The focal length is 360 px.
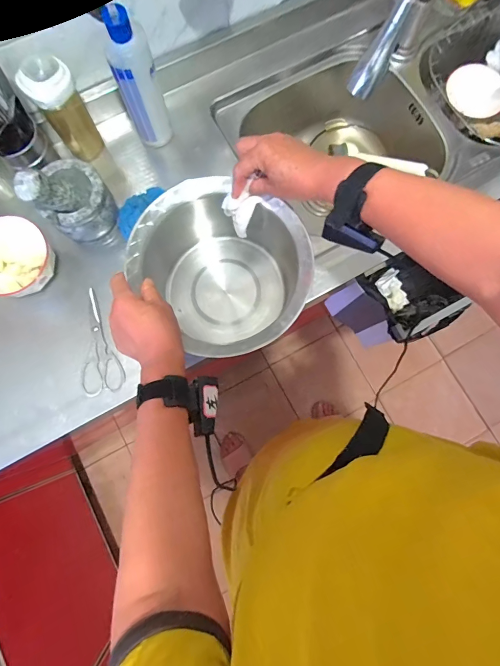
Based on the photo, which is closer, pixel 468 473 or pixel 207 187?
pixel 468 473

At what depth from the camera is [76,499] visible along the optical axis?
3.471 ft

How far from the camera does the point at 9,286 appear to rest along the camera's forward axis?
1.873ft

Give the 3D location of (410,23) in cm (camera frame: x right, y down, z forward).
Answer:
(28.6, -55.2, 63.5)

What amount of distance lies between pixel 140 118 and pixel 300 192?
1.079ft

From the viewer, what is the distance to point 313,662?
0.177 metres

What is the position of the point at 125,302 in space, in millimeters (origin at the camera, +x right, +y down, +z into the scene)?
(-148, -37, 422)

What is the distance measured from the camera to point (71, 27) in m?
0.539

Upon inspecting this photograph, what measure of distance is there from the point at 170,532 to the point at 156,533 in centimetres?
1.2

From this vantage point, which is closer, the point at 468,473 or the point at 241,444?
the point at 468,473

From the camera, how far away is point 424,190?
31.8cm

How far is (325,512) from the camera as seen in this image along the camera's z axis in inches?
11.23

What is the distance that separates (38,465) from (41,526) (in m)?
0.151

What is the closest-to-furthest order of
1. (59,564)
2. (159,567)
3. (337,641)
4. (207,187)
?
(337,641)
(159,567)
(207,187)
(59,564)

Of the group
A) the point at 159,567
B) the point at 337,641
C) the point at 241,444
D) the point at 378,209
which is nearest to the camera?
the point at 337,641

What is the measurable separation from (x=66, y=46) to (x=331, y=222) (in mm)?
509

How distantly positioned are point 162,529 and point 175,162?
616 millimetres

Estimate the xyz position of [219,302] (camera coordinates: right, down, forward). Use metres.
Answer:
(-0.051, -0.050, 0.590)

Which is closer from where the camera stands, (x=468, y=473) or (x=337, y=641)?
(x=337, y=641)

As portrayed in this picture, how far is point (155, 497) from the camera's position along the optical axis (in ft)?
1.005

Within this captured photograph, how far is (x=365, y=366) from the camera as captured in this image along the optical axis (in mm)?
1316

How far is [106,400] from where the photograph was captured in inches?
22.07

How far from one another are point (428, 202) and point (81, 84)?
0.589m
